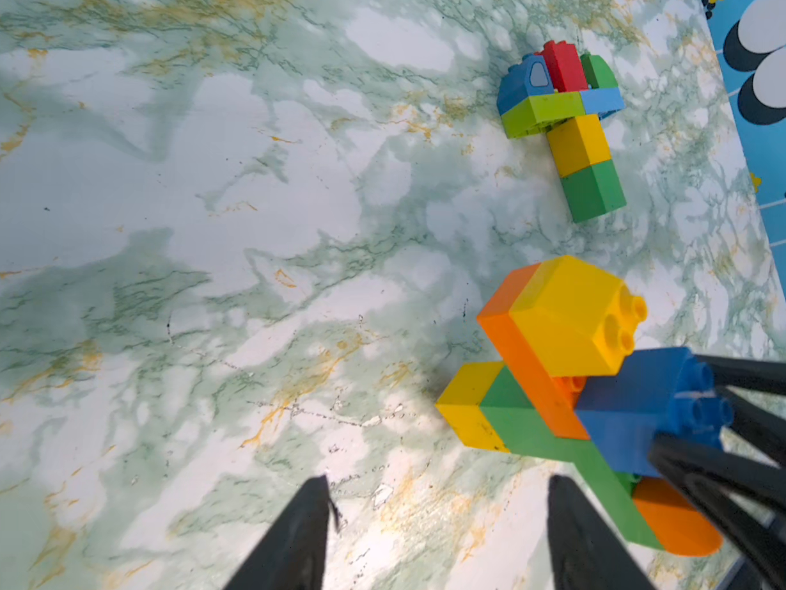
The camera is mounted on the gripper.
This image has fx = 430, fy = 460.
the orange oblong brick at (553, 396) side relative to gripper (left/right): Right.
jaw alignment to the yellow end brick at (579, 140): Right 0.119 meters, then up 0.011 meters.
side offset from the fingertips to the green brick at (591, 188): Right 0.130 meters.
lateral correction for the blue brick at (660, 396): Right.
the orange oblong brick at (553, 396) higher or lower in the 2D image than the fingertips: Higher.
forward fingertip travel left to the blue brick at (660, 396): 0.051 meters.
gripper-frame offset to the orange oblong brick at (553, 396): Right 0.050 meters, then down 0.038 meters, then forward 0.070 meters.
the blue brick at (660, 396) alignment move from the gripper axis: Right 0.080 meters, then down 0.020 meters.
